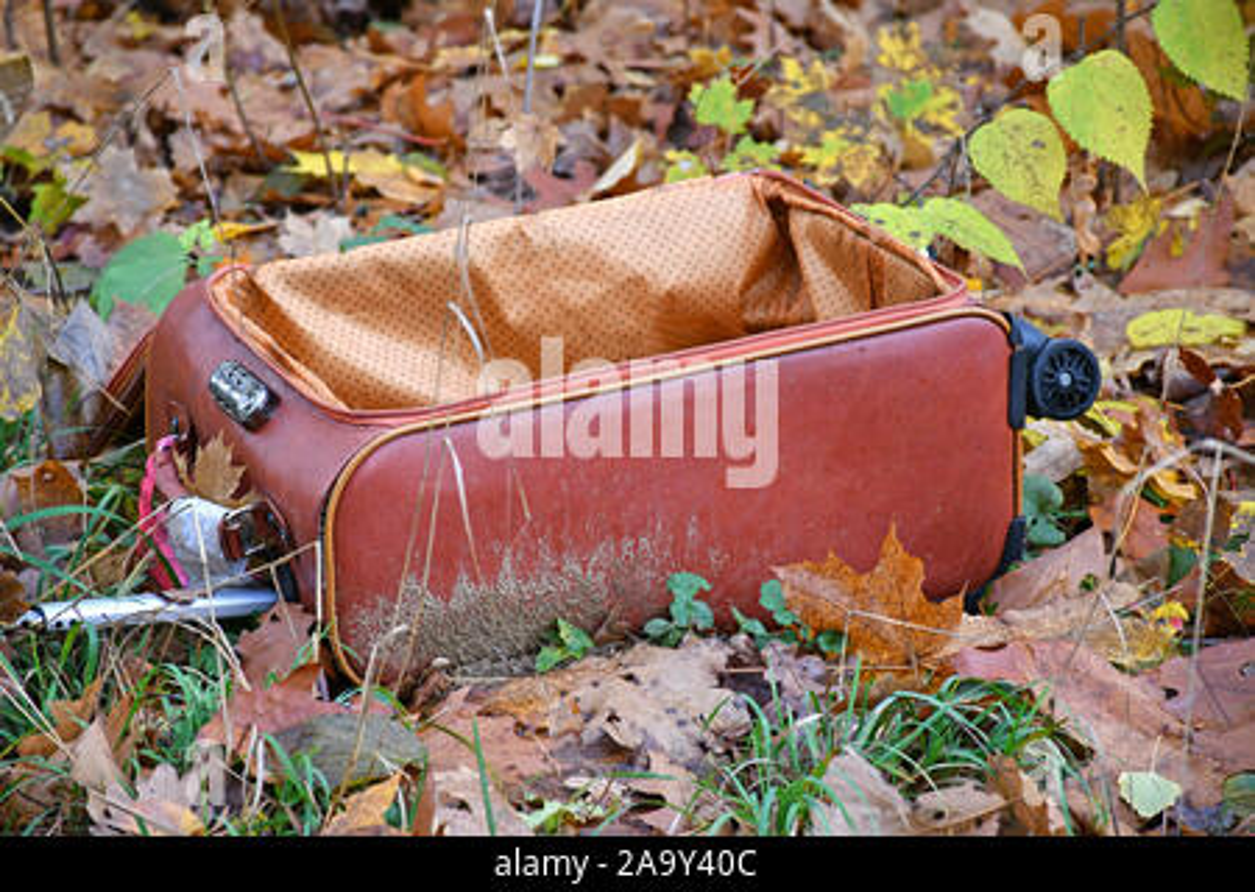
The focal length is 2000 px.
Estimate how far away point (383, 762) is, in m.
1.163
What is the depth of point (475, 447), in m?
1.252
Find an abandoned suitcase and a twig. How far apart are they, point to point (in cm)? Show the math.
Abandoned suitcase: pixel (606, 416), depth ~ 126.9 cm
Twig: pixel (1203, 592), depth ~ 123.6 cm
Difference across the image ~ 38.4 cm
Depth difference = 126.9 - 123.6 = 3.3 cm
Straight-line distance = sqrt(difference across the image**2 + depth difference**2) = sqrt(38.4**2 + 3.3**2) = 38.5 cm
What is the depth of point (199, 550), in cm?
130.2
